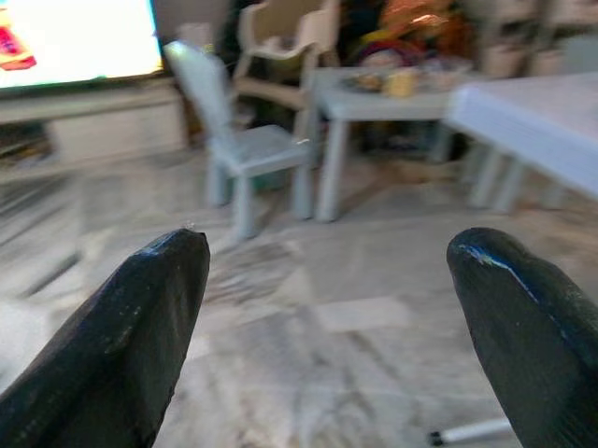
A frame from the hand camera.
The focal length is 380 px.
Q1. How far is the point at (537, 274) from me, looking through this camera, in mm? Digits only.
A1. 72

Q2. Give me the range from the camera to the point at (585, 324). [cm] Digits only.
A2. 6.1

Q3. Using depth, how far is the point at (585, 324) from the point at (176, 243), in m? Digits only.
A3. 0.080

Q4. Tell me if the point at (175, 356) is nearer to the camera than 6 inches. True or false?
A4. true

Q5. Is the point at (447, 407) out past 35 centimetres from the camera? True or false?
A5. true

